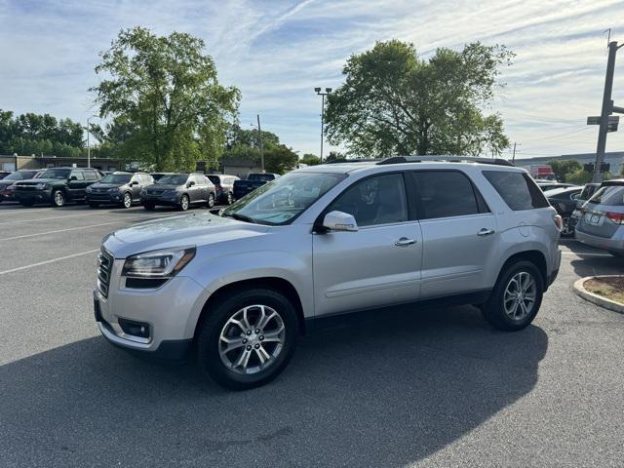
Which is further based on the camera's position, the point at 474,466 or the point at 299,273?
the point at 299,273

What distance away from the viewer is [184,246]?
3.48m

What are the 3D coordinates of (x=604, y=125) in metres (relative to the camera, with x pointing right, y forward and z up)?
(13.40, 21.19, 4.99)

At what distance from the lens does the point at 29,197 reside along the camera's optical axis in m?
20.4

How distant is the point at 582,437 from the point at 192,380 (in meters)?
2.89

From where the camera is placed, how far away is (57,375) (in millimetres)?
3830

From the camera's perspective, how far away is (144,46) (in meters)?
32.4

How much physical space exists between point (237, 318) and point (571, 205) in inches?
519

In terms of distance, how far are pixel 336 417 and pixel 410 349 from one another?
1.52m

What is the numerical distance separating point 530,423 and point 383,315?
4.80ft

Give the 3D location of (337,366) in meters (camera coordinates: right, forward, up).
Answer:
(0.23, 4.16, -1.19)

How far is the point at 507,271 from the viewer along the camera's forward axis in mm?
4980

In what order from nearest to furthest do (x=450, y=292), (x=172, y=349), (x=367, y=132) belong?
(x=172, y=349) < (x=450, y=292) < (x=367, y=132)

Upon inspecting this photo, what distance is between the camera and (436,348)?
460 centimetres

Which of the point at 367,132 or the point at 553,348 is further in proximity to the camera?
the point at 367,132

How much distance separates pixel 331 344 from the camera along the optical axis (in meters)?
4.68

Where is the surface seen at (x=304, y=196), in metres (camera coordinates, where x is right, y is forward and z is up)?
(-0.07, 4.27, 0.35)

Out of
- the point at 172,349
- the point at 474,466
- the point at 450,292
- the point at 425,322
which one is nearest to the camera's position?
the point at 474,466

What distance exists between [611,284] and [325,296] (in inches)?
214

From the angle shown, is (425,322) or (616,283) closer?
(425,322)

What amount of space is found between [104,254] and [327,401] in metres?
2.15

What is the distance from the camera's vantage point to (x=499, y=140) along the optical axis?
38125 millimetres

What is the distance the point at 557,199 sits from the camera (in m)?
13.7
